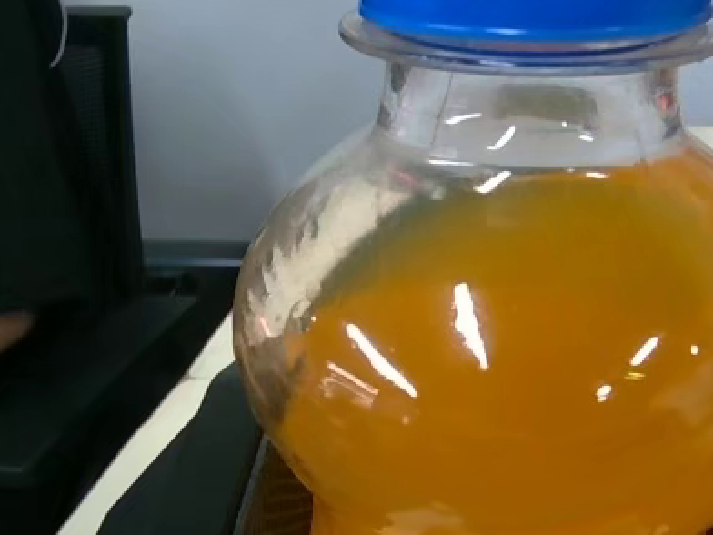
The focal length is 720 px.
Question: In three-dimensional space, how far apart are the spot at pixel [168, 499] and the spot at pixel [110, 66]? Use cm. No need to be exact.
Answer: around 72 centimetres

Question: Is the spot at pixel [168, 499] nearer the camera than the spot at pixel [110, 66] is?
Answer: yes

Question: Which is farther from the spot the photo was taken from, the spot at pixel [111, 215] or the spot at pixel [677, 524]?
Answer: the spot at pixel [111, 215]

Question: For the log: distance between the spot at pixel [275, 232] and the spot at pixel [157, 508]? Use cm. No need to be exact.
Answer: around 3 centimetres

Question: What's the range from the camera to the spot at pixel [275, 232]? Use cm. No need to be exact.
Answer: around 7 centimetres

